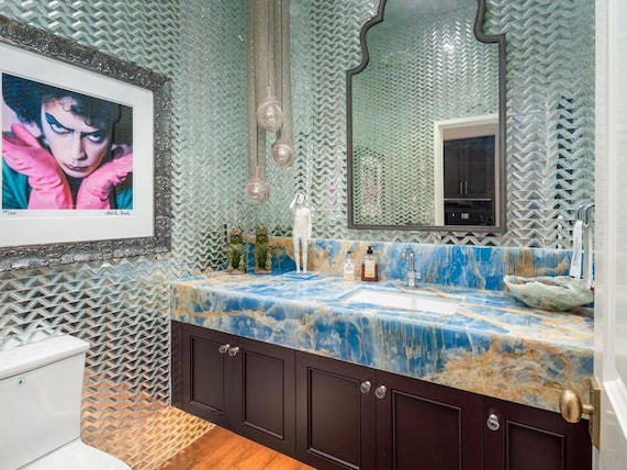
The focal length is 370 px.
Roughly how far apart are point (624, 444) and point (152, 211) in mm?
1900

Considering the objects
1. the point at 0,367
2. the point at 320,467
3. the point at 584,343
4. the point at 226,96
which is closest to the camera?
the point at 584,343

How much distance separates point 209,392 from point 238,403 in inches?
8.2

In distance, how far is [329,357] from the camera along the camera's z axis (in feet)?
4.77

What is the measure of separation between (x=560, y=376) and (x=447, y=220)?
0.94 m

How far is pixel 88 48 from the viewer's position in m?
1.58

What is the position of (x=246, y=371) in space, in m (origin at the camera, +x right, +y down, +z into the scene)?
(-0.30, 0.62, 1.69)

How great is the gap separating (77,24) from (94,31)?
7 cm

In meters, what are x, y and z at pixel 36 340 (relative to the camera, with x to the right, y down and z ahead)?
(-1.09, 0.42, 1.46)

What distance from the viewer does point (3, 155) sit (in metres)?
1.34

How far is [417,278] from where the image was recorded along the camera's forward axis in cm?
189

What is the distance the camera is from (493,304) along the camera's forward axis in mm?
1477

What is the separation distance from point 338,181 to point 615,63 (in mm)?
1669

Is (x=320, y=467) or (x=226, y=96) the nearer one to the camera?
(x=320, y=467)

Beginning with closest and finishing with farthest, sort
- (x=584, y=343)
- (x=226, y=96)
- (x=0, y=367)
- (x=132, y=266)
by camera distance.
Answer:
(x=584, y=343), (x=0, y=367), (x=132, y=266), (x=226, y=96)

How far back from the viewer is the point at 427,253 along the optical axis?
1900 millimetres

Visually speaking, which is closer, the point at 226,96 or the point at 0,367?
the point at 0,367

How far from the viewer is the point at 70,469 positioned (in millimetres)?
1284

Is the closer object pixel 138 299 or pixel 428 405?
pixel 428 405

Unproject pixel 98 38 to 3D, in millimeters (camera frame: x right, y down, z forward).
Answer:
(-954, -869, 1638)

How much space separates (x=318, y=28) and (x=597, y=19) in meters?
1.85

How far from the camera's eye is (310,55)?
227cm

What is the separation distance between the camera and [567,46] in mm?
1577
